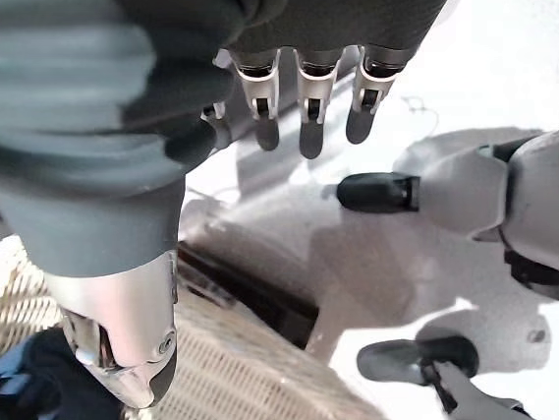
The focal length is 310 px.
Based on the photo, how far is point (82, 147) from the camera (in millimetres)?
53

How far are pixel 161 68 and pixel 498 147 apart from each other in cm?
25.2

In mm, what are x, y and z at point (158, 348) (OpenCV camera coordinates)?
(-40, 46, 100)

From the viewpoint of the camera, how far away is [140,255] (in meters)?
0.074

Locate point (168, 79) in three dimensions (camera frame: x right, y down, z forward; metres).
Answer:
(-0.019, -0.022, 0.052)

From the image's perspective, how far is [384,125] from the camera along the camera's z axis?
561mm

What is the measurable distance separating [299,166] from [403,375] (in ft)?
1.311

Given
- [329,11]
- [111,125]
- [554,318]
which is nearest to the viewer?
[111,125]

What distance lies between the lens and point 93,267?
7.0 cm

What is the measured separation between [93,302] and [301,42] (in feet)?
0.316

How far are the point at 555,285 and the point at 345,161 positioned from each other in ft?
1.310

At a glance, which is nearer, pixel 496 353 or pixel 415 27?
pixel 415 27

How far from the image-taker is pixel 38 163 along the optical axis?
5.1 cm

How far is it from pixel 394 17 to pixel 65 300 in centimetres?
11.1

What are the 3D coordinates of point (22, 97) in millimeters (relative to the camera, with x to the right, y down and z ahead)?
(-38, -16, 45)

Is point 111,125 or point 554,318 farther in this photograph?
point 554,318

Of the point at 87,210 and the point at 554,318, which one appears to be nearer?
the point at 87,210

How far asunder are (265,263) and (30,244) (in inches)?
20.50

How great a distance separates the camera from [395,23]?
0.088 meters

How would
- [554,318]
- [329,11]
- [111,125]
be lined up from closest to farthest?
[111,125], [329,11], [554,318]

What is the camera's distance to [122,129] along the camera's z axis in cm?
5.2

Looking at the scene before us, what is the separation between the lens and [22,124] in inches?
1.88

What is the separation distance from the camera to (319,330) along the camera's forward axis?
558 mm
